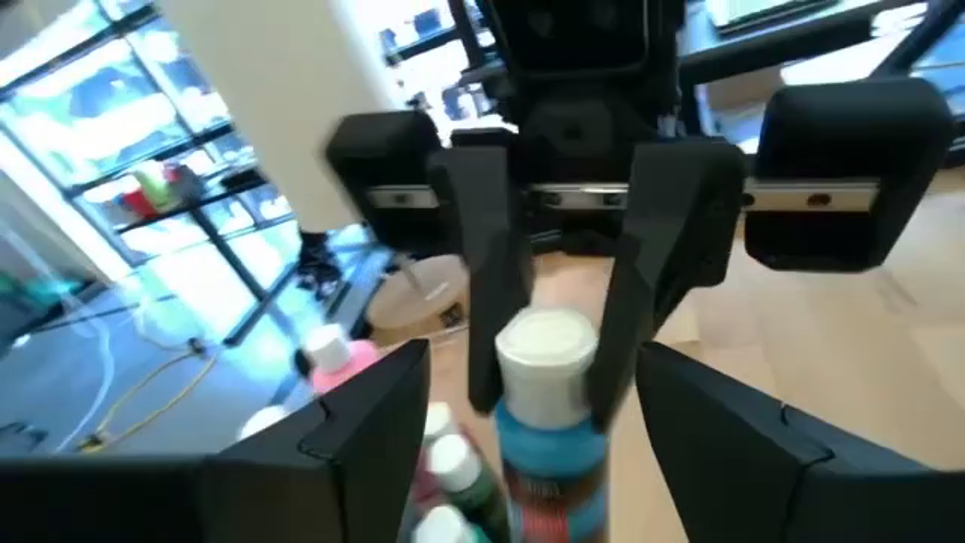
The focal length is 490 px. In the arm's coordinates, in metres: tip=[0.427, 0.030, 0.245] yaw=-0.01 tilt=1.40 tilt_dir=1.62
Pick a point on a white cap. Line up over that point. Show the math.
White cap: at (543, 379)
Where the gripper would land: (557, 424)
Offset right in the picture ≈ 0.000 m
Offset up in the picture ≈ 0.004 m
Picture right, in the arm's axes = (cos(yaw), sin(yaw)) = (cos(-0.01), sin(-0.01)) = (1.000, -0.010)
Picture up, in the arm's axes = (-sin(yaw), cos(yaw)) = (0.010, 1.000)
Move = offset right × picture right + offset up × picture up = 0.000 × (1.000, -0.010) + 0.004 × (0.010, 1.000) = (0.000, 0.004) m
New position = tip + move = (0.427, 0.030) + (0.000, 0.004) = (0.427, 0.034) m
Distance to move = √(0.000² + 0.004²) = 0.004 m
Lined up before moving (within 0.02 m)? 0.004 < 0.02, so yes
